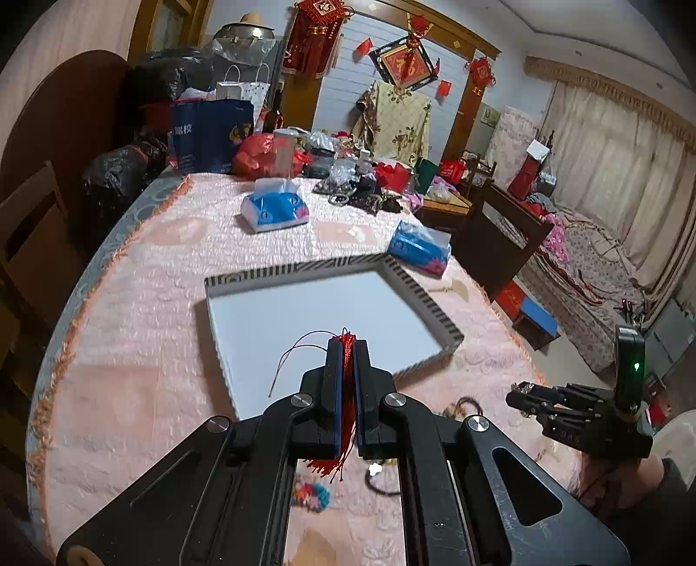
- distance the spot at pixel 429,146 to the striped tray at 418,292 (millimetres): 3253
- depth reading for the striped tray at 418,292 (millimetres): 448
- distant one of the spot at pixel 462,409, the spot at pixel 455,178: spot at pixel 455,178
- Distance (the spot at pixel 455,178, the spot at pixel 282,211) (millimetres): 3212
- the spot at pixel 510,257 range from camera (millimetres): 844
